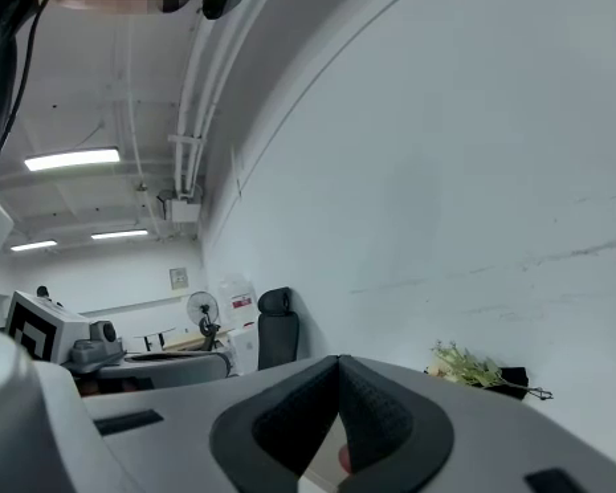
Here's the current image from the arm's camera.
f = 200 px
From where the picture was taken, the spot at pixel (x=188, y=286) is about 511 cm away.
From the lens, the spot at pixel (x=265, y=302) is about 138 cm away.
In camera coordinates, the spot at pixel (x=284, y=280) has a depth of 133 cm.
